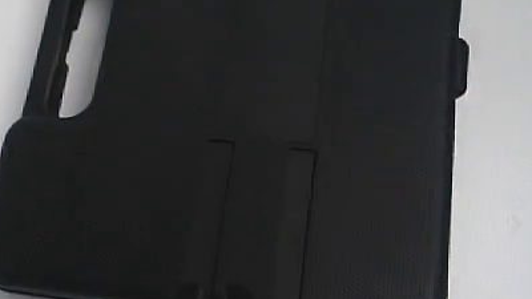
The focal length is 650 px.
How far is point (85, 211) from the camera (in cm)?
31.4
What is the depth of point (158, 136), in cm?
32.2
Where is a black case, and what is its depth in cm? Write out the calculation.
Location: (261, 144)
Edge pixels: (33, 85), (453, 121)
Apparent size = √((453 - 33)² + (121 - 85)²) = 422 px
Actual size ≈ 21.7 cm
Depth = focal length · actual size / apparent size = 650 · 21.7 / 422 = 33.4 cm
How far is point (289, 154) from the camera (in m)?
0.314
